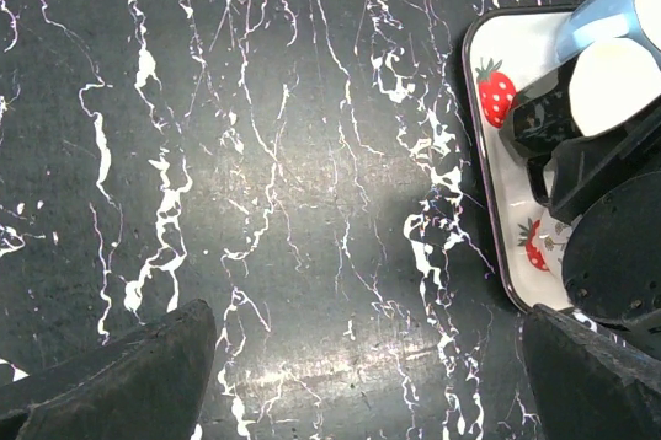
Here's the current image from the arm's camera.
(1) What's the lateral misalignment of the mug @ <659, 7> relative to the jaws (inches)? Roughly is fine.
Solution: Right by 8 inches
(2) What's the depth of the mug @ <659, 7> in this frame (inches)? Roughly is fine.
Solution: Roughly 15 inches
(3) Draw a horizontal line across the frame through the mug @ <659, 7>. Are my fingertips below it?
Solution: Yes
